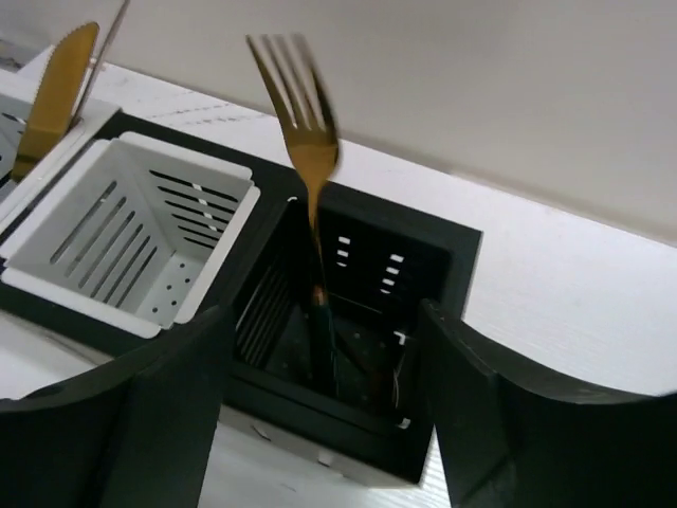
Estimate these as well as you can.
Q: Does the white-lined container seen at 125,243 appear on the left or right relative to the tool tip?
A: Left.
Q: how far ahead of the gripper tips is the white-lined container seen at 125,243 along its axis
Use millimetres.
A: 76 mm.
